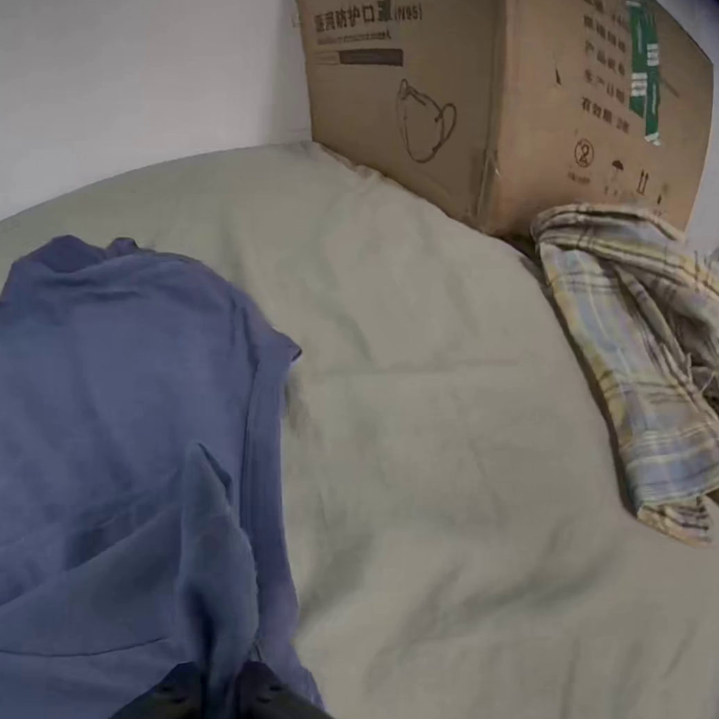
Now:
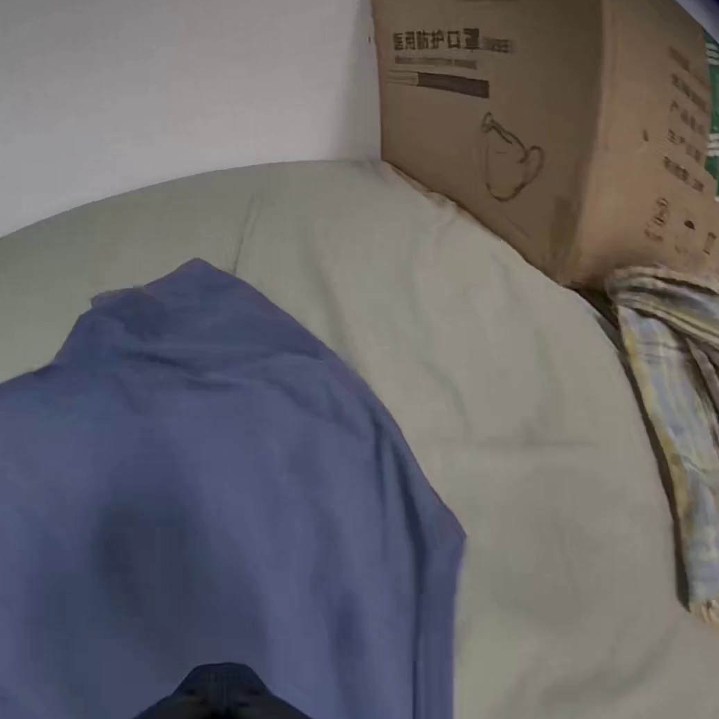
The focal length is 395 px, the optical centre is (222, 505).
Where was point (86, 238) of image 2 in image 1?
[24, 238]
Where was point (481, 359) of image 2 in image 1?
[388, 299]
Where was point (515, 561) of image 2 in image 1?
[423, 472]
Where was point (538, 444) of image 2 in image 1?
[447, 367]
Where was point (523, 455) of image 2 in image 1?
[430, 377]
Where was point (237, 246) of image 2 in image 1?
[159, 224]
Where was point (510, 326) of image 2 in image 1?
[422, 269]
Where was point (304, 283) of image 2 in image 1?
[217, 252]
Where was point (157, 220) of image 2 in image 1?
[90, 214]
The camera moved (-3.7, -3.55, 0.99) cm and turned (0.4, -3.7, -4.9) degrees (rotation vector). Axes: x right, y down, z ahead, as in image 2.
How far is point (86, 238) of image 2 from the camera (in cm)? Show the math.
In image 1: (24, 238)
Lens distortion: too large to triangulate
Estimated depth ≈ 50.3 cm
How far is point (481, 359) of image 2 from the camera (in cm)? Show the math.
In image 1: (388, 299)
Lens distortion: too large to triangulate
Estimated depth ≈ 24.2 cm
